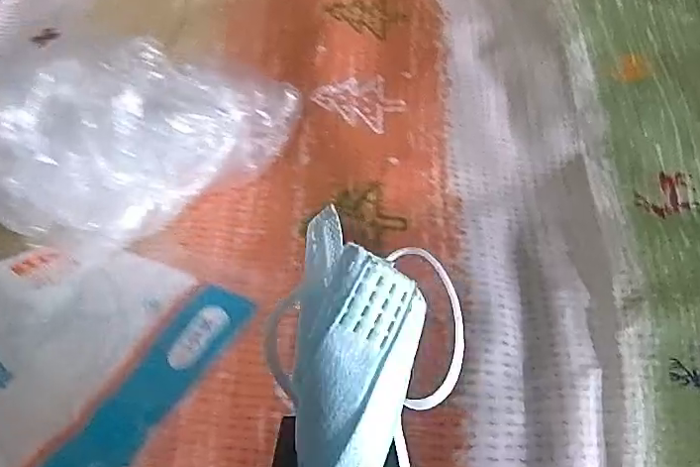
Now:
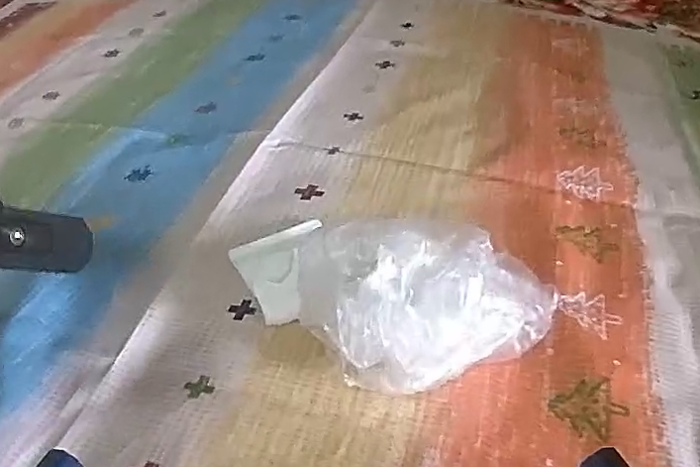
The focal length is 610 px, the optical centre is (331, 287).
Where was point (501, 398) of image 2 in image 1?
[241, 231]
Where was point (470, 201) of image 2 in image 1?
out of view
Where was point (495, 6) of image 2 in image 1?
out of view
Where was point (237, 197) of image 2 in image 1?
out of view
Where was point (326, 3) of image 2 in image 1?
out of view
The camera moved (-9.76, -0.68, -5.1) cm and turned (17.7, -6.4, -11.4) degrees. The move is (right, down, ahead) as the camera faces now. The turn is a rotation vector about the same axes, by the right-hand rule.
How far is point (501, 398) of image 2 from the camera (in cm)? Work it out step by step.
In image 1: (241, 231)
Lens distortion: too large to triangulate
Estimated depth ≈ 29.2 cm
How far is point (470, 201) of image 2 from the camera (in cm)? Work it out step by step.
In image 1: out of view, so can't triangulate
Estimated depth ≈ 40.9 cm
